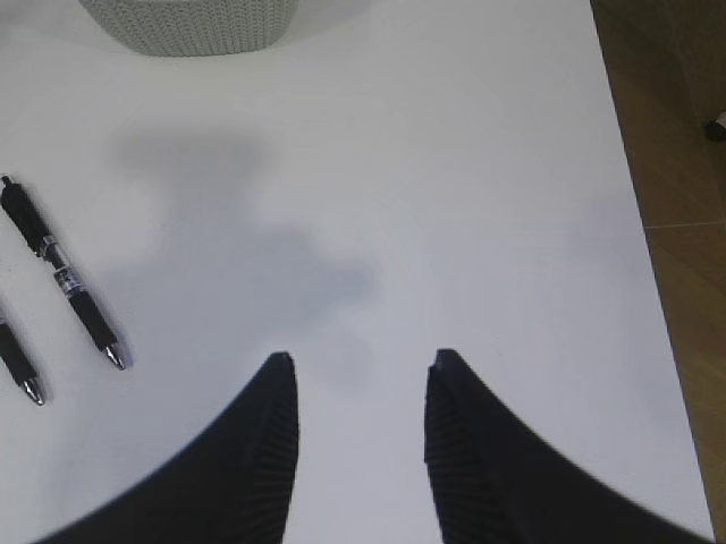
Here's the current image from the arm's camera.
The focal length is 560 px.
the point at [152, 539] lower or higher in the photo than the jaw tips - lower
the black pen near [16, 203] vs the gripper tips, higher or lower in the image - higher
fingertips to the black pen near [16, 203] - 0.321m
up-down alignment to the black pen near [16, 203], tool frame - 0.045m down
